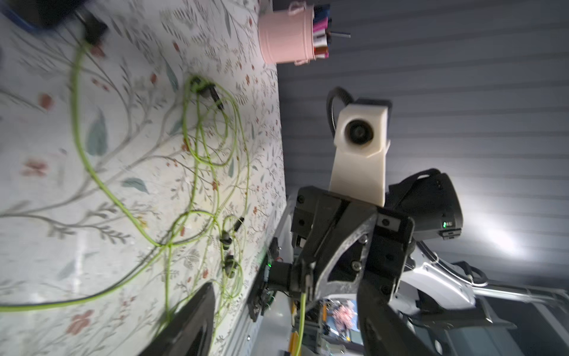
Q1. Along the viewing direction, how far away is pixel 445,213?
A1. 187 mm

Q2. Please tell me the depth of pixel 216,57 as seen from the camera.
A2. 279 mm

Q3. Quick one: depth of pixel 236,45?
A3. 332 mm

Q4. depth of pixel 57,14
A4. 115 mm

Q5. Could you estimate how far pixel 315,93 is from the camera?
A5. 609 mm

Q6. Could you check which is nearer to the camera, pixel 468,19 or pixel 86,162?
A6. Pixel 86,162

